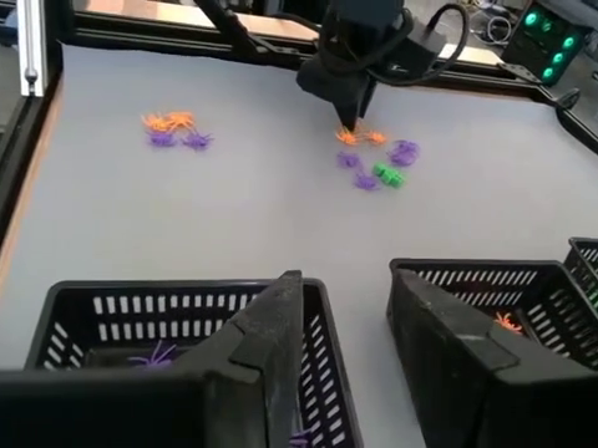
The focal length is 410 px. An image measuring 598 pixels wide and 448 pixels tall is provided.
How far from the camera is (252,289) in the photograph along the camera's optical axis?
0.250 meters

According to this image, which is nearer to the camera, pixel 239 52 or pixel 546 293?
pixel 546 293

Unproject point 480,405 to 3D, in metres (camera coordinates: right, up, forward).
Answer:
(0.029, -0.029, 0.063)

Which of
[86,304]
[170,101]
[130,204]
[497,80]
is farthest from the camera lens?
[497,80]

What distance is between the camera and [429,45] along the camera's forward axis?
1.303 feet

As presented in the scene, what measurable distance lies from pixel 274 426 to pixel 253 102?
1.530 ft

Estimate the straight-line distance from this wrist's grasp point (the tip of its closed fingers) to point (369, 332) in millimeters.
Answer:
210

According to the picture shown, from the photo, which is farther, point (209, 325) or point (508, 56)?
point (508, 56)

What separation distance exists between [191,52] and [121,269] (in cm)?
34.4

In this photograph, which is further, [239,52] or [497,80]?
[497,80]

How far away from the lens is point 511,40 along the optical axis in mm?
3437

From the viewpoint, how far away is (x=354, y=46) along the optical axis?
39.6 cm

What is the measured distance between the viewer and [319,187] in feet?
1.348

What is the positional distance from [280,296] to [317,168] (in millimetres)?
355

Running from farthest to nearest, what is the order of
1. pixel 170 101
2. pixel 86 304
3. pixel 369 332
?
pixel 170 101 > pixel 369 332 > pixel 86 304

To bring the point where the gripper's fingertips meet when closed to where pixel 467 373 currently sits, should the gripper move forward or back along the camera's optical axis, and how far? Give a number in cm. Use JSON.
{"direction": "back", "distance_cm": 4.2}

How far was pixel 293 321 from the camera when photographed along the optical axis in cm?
7.9

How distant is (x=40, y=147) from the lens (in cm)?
37.5

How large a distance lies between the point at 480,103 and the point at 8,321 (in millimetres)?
644

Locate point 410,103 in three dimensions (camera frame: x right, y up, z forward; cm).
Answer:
(16.0, 17.2, 57.7)

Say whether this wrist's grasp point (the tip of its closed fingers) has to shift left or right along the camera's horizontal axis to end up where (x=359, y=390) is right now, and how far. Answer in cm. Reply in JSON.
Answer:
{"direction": "right", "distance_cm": 2.7}

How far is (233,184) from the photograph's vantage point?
0.388m

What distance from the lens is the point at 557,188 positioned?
1.643ft

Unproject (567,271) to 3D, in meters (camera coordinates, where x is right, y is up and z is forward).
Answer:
(0.214, -0.038, 0.315)

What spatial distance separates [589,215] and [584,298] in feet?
0.746

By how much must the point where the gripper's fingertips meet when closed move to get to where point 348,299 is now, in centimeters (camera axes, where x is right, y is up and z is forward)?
(2.6, -4.1, 21.4)

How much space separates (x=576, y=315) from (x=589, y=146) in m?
0.417
